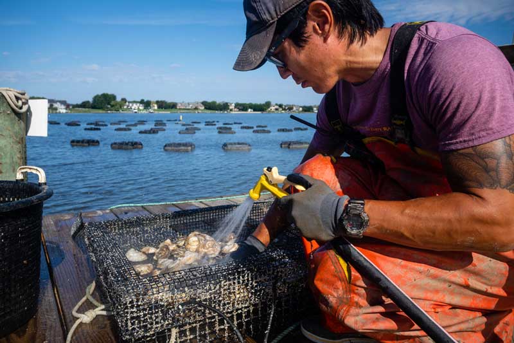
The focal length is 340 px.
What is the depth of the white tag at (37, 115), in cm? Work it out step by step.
Edges: (38, 98), (37, 136)
True size ≈ 36.1 cm
Size in the image = √((38 - 37)² + (136 - 98)²) = 38 px
Distance = focal length × true size / size in the image = 340 × 36.1 / 38 = 323.0 cm
